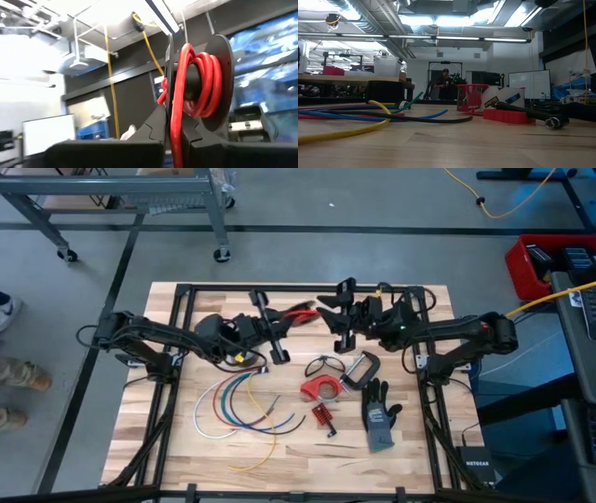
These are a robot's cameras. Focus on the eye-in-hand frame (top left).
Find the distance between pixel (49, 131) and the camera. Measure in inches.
Depth: 139.0 in.
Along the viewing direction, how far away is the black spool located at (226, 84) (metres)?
Roughly 0.099 m.
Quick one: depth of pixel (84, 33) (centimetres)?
About 330.1 cm from the camera.
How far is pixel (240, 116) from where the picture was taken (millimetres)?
Roughly 205 mm.
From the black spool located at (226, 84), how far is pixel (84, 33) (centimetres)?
About 371.8 cm.
